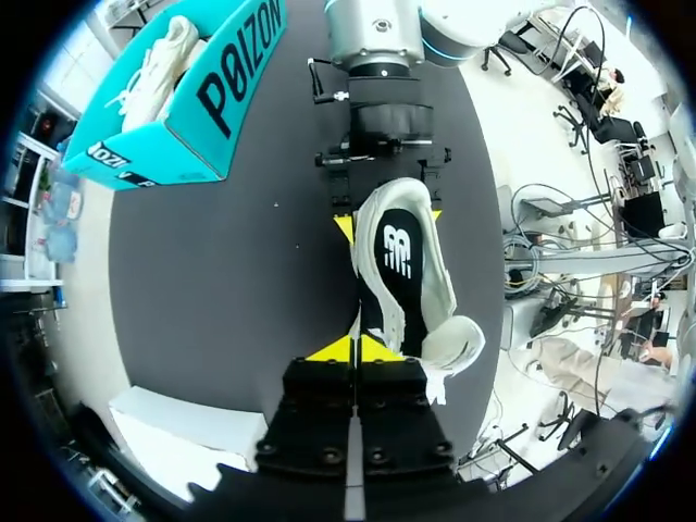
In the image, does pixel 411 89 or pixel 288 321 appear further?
pixel 288 321

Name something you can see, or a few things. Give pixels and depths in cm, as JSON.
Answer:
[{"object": "shoe", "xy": [413, 282], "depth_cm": 25.3}, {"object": "dark insole", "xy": [396, 259], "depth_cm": 25.5}]

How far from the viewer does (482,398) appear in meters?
0.308

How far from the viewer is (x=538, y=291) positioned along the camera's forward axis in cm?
85.9

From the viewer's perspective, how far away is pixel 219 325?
0.263 metres

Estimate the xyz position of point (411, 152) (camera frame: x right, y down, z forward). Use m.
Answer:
(0.061, -0.107, 0.215)

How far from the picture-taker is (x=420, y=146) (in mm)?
210

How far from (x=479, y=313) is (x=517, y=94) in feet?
7.568

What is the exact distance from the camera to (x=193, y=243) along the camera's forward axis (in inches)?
10.34

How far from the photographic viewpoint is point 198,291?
0.261 metres

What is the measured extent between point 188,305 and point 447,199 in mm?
406

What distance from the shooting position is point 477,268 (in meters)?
0.314

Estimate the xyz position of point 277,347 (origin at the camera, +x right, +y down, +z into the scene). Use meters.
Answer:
(-0.098, 0.119, 0.273)

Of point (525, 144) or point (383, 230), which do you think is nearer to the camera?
point (383, 230)

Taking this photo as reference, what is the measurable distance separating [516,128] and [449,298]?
6.207ft

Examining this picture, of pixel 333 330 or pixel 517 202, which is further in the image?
pixel 517 202

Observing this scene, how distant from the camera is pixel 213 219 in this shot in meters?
0.268

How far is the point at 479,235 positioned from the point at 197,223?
416 mm
